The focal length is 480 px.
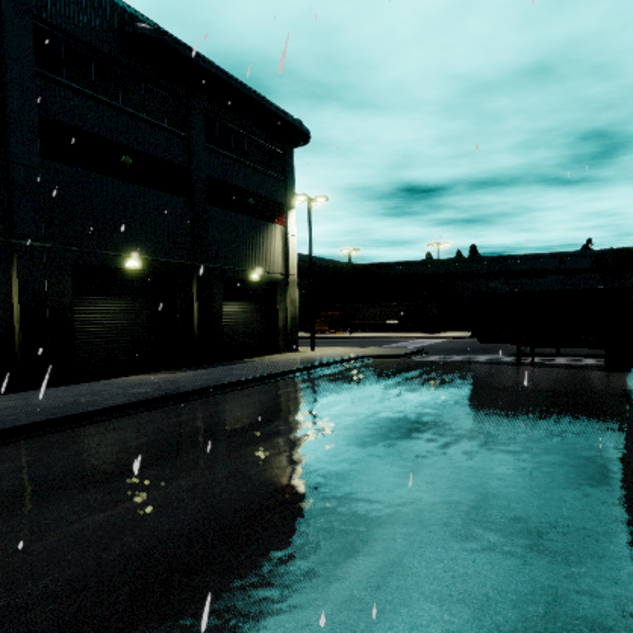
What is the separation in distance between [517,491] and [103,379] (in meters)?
17.7

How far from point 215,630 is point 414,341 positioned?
41.6 meters

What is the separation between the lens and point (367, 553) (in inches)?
206

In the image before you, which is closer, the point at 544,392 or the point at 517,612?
the point at 517,612

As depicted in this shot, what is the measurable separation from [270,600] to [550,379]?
53.4 ft

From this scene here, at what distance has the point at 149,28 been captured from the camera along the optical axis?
2119 centimetres

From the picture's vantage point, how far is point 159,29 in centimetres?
2152

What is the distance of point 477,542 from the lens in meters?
5.26

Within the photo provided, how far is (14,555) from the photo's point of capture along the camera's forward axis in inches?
230

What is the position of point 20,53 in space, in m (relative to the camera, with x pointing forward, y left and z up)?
(17.71, 9.44, 8.47)

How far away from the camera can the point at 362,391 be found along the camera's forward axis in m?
16.4

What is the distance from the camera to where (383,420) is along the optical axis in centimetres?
1185

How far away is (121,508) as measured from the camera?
7.07 metres

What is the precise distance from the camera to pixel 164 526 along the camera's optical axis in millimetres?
6351

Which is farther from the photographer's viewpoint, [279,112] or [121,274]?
[279,112]

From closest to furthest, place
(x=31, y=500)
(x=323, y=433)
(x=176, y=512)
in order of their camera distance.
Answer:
(x=176, y=512) < (x=31, y=500) < (x=323, y=433)

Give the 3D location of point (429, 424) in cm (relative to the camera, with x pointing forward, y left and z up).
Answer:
(1115, -272, -260)

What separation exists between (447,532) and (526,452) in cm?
384

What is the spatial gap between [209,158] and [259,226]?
15.7 ft

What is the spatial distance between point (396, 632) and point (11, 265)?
17.6 metres

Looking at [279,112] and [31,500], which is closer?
[31,500]

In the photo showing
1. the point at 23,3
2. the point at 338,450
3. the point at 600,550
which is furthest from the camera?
the point at 23,3

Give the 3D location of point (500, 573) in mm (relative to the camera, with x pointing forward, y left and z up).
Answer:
(4595, -1876, -2619)
